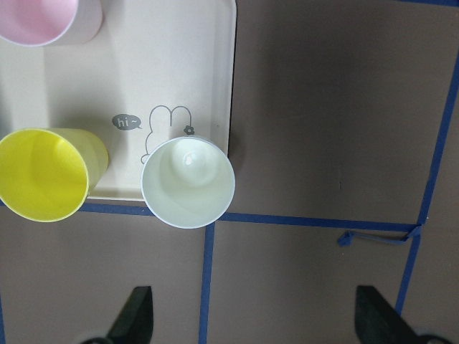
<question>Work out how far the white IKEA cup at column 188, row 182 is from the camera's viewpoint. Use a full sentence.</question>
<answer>The white IKEA cup at column 188, row 182 sits 35.6 cm from the camera.</answer>
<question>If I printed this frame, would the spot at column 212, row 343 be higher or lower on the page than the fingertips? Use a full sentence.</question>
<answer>The spot at column 212, row 343 is lower in the frame.</answer>
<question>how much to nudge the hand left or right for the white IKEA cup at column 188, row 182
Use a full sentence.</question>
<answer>The horizontal offset in the image from the tool tip to the white IKEA cup at column 188, row 182 is 5.9 cm left.</answer>
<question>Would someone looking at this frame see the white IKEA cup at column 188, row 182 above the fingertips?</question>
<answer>Yes.</answer>
